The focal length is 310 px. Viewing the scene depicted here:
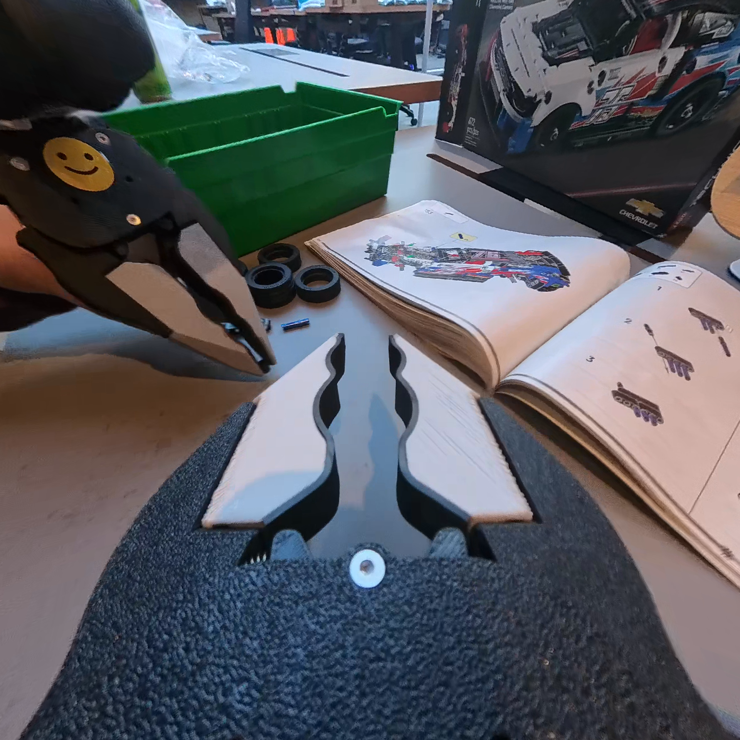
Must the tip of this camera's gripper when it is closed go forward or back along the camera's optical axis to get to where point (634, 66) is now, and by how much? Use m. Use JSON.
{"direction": "forward", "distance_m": 0.177}

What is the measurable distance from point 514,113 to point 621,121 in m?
0.165

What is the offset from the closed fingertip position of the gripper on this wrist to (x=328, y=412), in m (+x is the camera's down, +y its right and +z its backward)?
(0.028, -0.013, 0.049)

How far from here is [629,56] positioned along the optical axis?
12.99 inches

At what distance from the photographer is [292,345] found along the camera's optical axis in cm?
25.7

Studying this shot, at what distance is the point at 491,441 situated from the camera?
0.082m

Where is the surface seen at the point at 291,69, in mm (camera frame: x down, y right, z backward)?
(-751, -196, -777)

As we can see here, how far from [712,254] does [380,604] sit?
494mm

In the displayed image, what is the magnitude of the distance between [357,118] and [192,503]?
1.326 ft

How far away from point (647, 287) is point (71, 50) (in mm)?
335

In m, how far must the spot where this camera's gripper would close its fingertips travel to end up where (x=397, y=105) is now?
0.368

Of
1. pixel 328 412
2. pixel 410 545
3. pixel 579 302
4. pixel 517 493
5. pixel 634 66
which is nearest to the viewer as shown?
pixel 517 493

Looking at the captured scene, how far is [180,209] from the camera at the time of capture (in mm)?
190

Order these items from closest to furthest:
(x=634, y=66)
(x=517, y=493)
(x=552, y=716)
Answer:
1. (x=552, y=716)
2. (x=517, y=493)
3. (x=634, y=66)

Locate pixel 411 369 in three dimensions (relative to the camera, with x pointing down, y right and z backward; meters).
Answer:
(0.000, 0.015, -0.110)

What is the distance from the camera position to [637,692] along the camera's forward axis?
4.0 cm

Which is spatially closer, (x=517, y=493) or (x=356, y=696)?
(x=356, y=696)

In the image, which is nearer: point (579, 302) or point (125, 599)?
point (125, 599)

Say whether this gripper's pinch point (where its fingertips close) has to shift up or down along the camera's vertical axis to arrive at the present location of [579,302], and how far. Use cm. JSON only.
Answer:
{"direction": "up", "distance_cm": 3.9}

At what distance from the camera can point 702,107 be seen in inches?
11.57

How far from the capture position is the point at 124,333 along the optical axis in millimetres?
269

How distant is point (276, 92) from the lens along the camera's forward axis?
0.447 meters

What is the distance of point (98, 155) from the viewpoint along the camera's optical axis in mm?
162

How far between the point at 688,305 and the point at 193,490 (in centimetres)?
31.6

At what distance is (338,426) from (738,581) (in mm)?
216

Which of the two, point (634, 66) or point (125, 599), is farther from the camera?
point (634, 66)

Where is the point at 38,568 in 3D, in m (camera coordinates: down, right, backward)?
(0.101, -0.169, -0.158)
